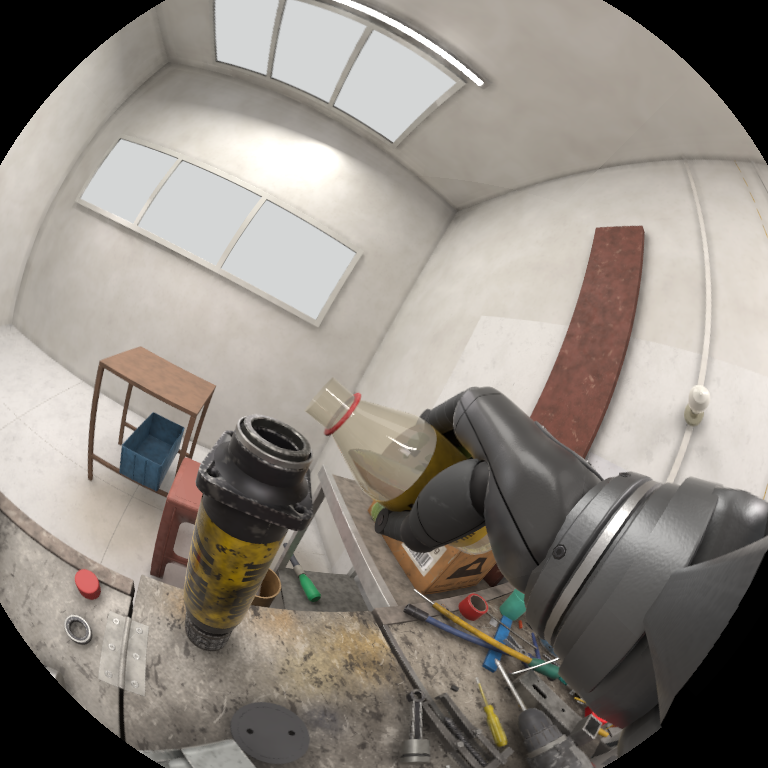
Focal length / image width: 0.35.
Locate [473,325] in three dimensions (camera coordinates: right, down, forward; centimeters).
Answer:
(43.4, -28.4, 122.2)

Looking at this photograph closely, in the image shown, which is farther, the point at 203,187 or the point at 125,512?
the point at 203,187

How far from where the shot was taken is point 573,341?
2.332ft

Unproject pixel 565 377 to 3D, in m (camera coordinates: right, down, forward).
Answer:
(0.565, -0.020, 0.697)

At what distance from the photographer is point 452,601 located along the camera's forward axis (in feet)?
1.285

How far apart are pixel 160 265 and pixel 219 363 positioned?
2.737ft

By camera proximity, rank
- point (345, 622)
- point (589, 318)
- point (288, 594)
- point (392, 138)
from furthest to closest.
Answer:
point (392, 138) > point (288, 594) > point (589, 318) > point (345, 622)

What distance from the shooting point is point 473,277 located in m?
1.378

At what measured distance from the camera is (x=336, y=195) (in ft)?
5.117

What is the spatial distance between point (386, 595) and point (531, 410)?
70.5 centimetres

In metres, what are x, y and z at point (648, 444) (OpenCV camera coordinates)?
(0.678, 0.155, 0.429)

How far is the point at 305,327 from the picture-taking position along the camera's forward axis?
1752 mm

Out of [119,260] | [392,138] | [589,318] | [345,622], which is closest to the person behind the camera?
[345,622]

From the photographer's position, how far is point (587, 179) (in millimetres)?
830

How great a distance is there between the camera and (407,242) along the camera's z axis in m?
1.867

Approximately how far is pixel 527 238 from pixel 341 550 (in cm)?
196.8

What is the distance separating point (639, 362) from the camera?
1.696 ft

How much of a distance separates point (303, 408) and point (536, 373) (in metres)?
1.565

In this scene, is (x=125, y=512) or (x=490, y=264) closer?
(x=125, y=512)

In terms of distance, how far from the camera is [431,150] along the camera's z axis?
1.367m

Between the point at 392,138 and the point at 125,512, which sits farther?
the point at 392,138

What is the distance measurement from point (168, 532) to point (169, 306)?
1.430 meters

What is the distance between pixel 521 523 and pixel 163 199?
88.79 inches
